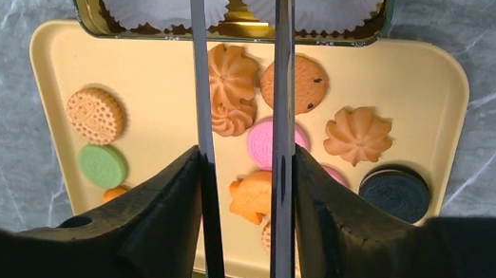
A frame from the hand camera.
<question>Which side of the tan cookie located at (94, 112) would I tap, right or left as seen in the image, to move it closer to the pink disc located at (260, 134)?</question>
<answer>left</answer>
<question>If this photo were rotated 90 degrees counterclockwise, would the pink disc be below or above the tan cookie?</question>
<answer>above</answer>
